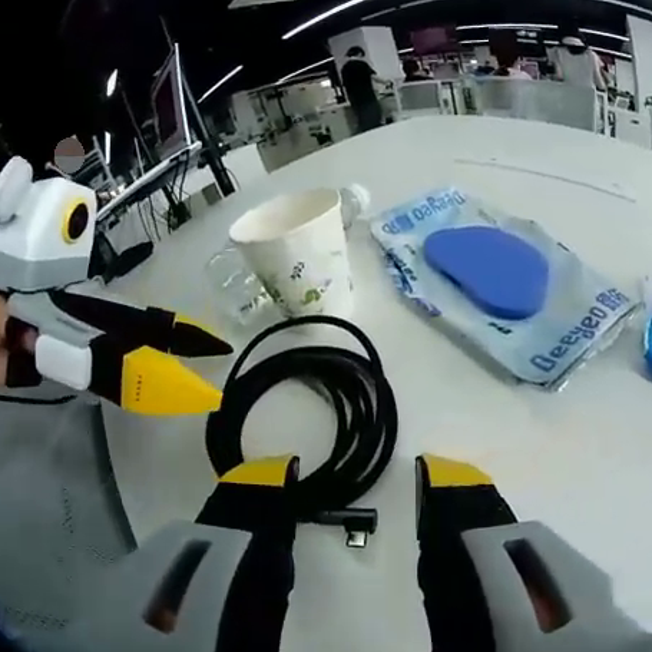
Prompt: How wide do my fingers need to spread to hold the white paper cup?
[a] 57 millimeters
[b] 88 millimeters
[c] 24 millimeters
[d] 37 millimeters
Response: [a]

